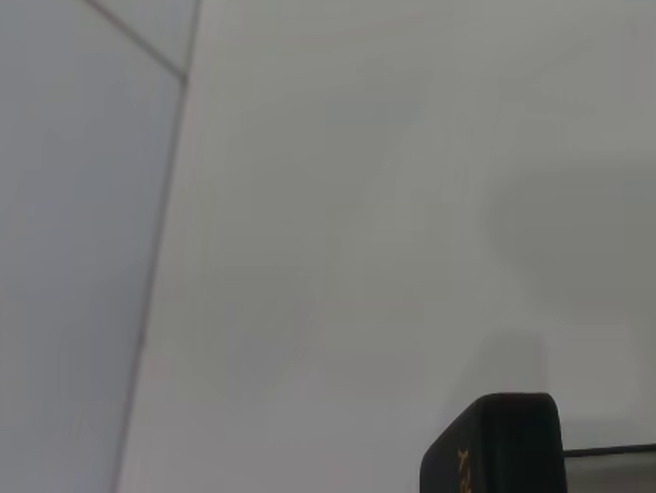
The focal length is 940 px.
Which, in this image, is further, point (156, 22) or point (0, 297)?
point (156, 22)

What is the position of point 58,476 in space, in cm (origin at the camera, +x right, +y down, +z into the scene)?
(-10.1, 8.6, 35.2)

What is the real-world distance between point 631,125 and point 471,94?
0.07 metres

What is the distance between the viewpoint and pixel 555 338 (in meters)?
0.32

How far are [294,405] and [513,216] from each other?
4.30 inches

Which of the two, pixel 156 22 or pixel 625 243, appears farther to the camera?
pixel 156 22

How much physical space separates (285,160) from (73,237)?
0.10 m

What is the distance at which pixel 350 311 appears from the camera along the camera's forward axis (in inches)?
14.42

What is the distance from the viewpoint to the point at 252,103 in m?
0.45

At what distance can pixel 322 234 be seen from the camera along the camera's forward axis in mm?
391

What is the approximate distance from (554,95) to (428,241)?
0.07 metres

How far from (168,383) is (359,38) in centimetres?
17.4

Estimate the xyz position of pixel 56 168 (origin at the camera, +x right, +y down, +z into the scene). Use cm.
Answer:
(-10.9, -3.1, 38.1)

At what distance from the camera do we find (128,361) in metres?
0.40

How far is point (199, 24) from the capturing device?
19.25 inches

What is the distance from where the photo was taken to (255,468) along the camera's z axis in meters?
0.36

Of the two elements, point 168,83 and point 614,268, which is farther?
point 168,83

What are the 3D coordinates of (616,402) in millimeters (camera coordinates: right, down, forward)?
(90, 49, 296)

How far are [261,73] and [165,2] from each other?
6.2cm

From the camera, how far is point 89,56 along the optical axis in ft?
1.35

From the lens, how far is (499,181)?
355 millimetres
